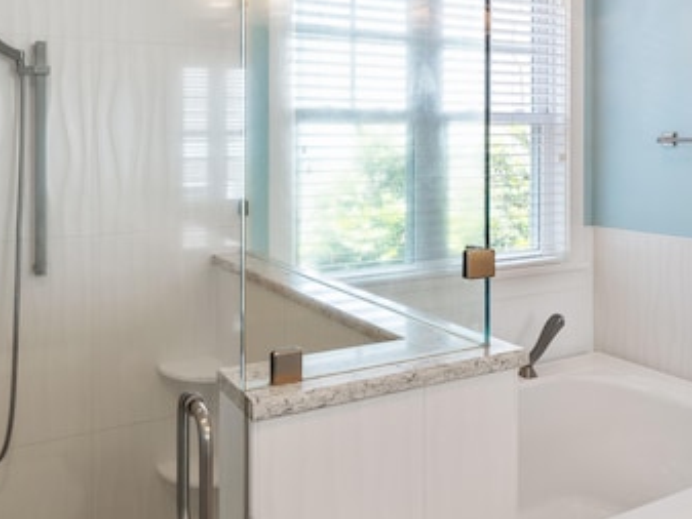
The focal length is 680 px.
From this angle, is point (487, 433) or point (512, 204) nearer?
point (487, 433)

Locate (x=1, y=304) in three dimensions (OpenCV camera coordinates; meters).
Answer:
(-0.94, 0.12, 1.78)

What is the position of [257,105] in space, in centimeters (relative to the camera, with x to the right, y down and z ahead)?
(-21, -36, 160)

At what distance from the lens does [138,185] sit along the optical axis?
6.42 feet

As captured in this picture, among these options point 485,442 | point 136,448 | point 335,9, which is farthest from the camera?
point 136,448

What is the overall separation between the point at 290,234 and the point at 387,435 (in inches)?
24.5

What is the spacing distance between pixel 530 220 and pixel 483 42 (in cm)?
170

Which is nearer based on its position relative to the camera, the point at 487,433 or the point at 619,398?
the point at 487,433

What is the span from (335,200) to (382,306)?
263 mm

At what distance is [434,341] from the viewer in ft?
3.90

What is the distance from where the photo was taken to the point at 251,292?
3.87 feet

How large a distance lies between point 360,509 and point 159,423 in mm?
1191

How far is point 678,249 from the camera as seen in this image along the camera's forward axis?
2682mm

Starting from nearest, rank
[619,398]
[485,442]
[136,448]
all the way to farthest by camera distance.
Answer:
[485,442], [136,448], [619,398]

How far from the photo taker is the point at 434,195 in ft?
4.40

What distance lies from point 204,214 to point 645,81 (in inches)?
71.7

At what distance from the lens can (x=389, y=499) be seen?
3.36 feet

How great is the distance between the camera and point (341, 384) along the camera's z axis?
977 mm

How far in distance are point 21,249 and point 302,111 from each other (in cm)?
86

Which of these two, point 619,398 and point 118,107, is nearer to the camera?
point 118,107

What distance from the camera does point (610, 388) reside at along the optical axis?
8.70ft

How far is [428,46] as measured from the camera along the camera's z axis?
141 centimetres

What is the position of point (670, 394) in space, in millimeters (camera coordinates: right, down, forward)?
(1157, 488, 2524)
